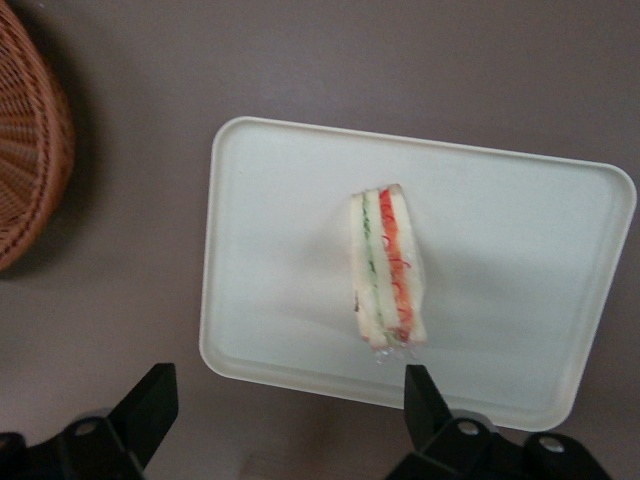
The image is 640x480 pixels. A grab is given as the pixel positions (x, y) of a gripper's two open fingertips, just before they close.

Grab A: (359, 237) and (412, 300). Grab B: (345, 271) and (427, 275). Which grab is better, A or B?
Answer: B

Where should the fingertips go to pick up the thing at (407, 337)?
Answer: [[343, 277], [432, 266]]

